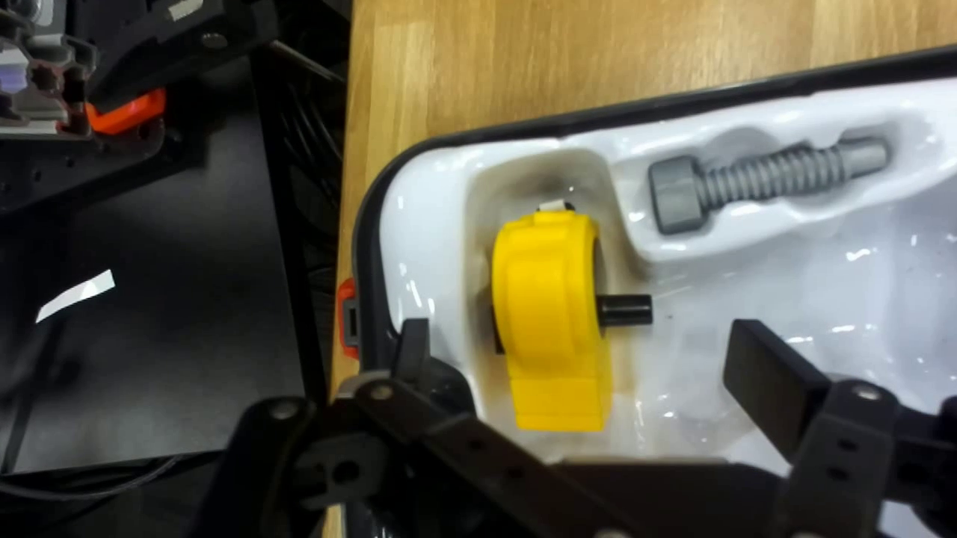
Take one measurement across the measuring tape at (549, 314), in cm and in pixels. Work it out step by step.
True size: about 6.0 cm
Opposite edges: (566, 209), (579, 430)
Apparent size = sqrt((579 - 566)^2 + (430 - 209)^2) = 221 px
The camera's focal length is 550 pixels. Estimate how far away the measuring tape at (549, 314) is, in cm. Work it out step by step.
Distance = focal length * true size / apparent size = 550 * 6.0 / 221 = 14.9 cm
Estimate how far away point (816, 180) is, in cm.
12.9
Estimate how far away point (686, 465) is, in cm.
9.6
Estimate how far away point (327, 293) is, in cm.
23.8
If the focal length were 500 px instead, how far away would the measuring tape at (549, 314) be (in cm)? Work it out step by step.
Distance = focal length * true size / apparent size = 500 * 6.0 / 221 = 13.6 cm
